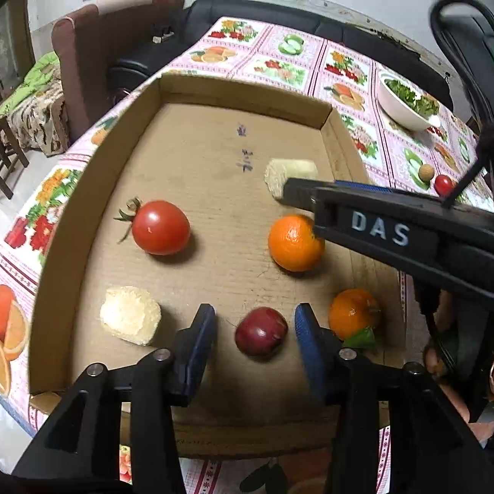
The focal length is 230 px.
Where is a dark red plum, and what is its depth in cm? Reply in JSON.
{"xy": [261, 331], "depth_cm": 11.4}
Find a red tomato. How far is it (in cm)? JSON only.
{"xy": [160, 227], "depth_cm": 12.0}
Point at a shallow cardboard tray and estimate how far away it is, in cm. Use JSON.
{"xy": [205, 95], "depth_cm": 21.5}
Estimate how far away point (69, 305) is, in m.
0.106
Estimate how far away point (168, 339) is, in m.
0.120
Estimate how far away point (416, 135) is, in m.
0.323
